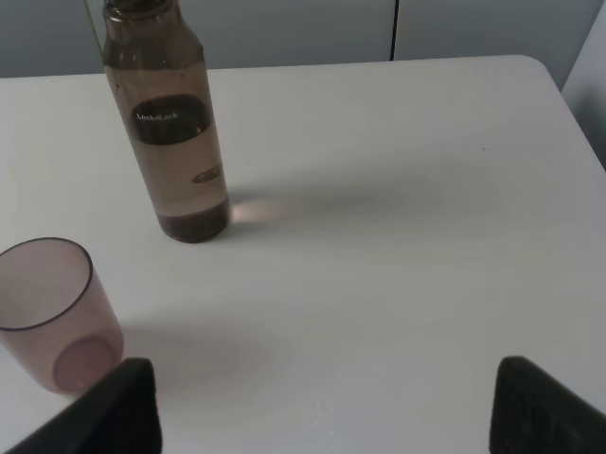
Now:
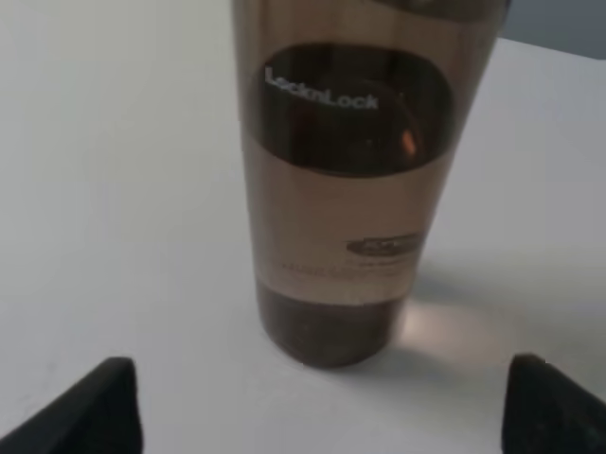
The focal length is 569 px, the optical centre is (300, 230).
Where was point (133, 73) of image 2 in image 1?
[29, 148]
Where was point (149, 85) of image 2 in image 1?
[42, 152]
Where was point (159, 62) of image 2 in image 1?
[42, 138]
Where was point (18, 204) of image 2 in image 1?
[0, 233]
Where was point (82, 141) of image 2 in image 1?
[19, 192]
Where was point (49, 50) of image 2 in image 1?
out of view
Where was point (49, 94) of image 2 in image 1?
out of view
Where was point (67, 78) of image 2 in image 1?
out of view
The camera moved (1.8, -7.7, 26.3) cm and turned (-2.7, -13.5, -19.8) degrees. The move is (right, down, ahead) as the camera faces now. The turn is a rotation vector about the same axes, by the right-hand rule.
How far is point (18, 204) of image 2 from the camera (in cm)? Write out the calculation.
Same point in image 1: (0, 233)
Lens distortion: small
Without the rotation = (0, 233) rotated by (2.7, 13.5, 19.8) degrees = (171, 136)
Shift in x = 171 - 18 = 153 px
Pixels from centre = 171 - 300 = -129 px
Depth = (focal length × move right - pixels from centre × move ahead) / shift = (569 × 1.8 - (-129) × 26.3) / 153 = (1024.2 - (-3392.7)) / 153 = 4416.9 / 153 = 28.9 cm
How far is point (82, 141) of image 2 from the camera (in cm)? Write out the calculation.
Same point in image 1: (19, 192)
Lens distortion: small
Without the rotation = (19, 192) rotated by (2.7, 13.5, 19.8) degrees = (198, 105)
Shift in x = 198 - 82 = 116 px
Pixels from centre = 198 - 300 = -102 px
Depth = (focal length × move right - pixels from centre × move ahead) / shift = (569 × 1.8 - (-102) × 26.3) / 116 = (1024.2 - (-2682.6)) / 116 = 3706.8 / 116 = 32.0 cm
